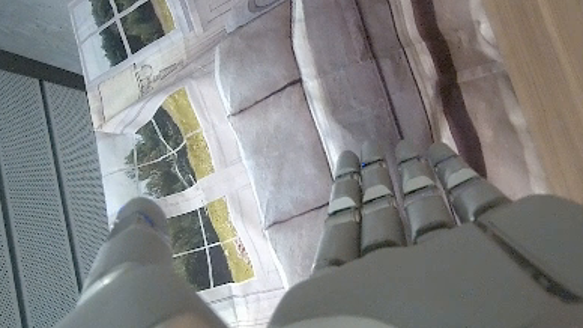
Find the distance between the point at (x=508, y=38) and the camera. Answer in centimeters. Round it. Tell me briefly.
Along the camera's viewing axis, the point at (x=508, y=38) is 43 cm out.
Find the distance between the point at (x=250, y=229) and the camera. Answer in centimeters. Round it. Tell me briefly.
Along the camera's viewing axis, the point at (x=250, y=229) is 59 cm out.
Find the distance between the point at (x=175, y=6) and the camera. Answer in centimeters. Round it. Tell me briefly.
Along the camera's viewing axis, the point at (x=175, y=6) is 74 cm out.
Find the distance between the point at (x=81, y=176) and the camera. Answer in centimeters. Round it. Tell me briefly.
Along the camera's viewing axis, the point at (x=81, y=176) is 155 cm out.
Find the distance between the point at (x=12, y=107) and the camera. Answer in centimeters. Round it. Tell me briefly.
Along the camera's viewing axis, the point at (x=12, y=107) is 144 cm out.
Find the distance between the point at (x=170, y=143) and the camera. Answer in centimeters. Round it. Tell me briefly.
Along the camera's viewing axis, the point at (x=170, y=143) is 69 cm out.
